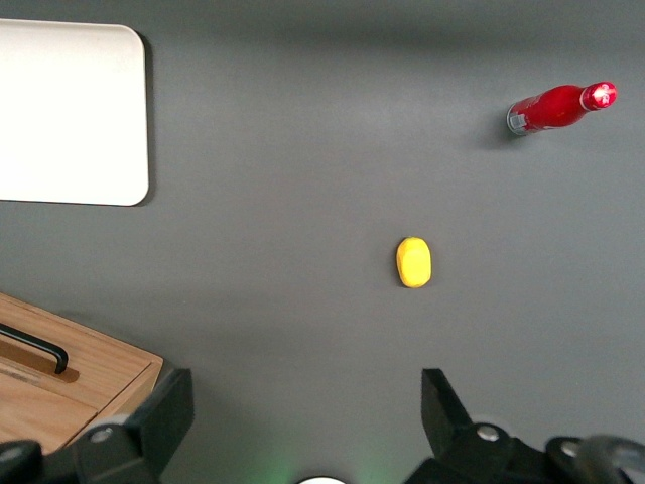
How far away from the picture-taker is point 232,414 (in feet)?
2.243

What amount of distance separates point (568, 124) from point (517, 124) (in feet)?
0.322

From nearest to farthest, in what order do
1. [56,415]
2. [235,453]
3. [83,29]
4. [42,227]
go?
[56,415] → [83,29] → [42,227] → [235,453]

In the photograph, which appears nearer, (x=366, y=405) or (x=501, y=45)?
(x=501, y=45)

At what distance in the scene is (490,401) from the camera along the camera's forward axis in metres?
0.679

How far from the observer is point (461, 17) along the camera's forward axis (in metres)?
0.573

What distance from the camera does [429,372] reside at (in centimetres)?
13.2

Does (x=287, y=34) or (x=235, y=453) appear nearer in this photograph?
(x=287, y=34)

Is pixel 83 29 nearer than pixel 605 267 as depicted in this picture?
Yes

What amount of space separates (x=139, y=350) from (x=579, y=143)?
79.3 cm

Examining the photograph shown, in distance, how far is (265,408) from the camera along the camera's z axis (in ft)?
2.236

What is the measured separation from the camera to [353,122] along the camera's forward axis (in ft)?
1.963

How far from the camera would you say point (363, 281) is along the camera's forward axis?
0.642 m

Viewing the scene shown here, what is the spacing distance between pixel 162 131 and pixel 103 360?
365 millimetres

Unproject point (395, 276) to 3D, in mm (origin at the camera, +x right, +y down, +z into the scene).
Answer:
(112, 57, 640)

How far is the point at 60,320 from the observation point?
25.23 inches

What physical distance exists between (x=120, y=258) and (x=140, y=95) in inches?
10.31

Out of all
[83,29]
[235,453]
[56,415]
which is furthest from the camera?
[235,453]

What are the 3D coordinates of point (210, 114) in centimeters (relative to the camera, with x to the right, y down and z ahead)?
(-18.1, -19.7, 59.6)

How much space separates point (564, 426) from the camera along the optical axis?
687 mm

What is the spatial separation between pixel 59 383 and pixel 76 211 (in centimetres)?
26.7

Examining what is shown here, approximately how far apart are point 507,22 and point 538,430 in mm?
683

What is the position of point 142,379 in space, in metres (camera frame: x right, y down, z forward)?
(-0.285, 0.212, 0.594)
